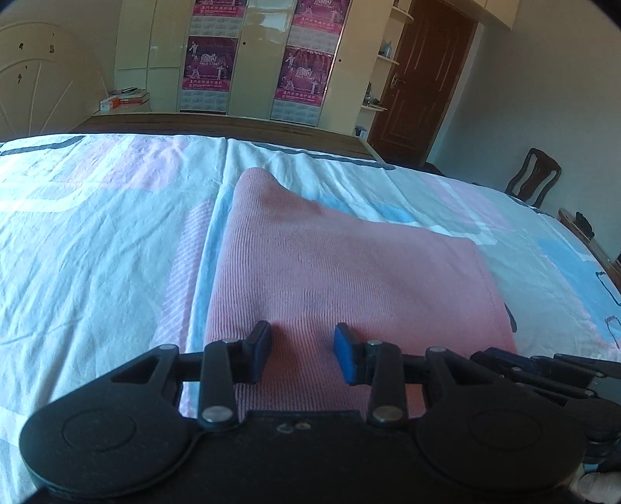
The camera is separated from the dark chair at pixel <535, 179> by 1.77 meters.
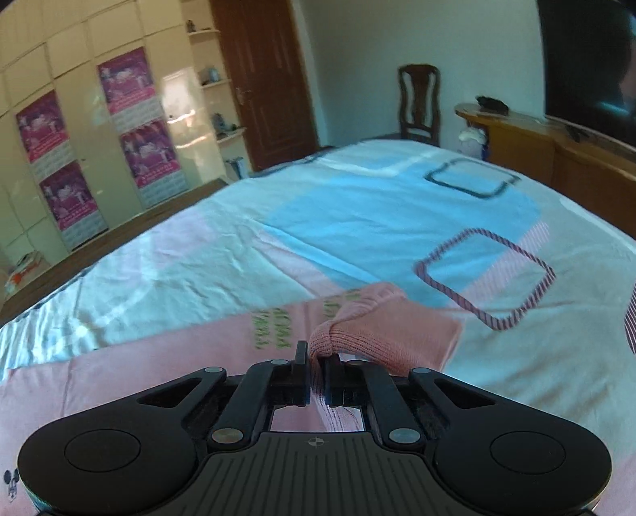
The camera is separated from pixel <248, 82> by 2.60 meters.
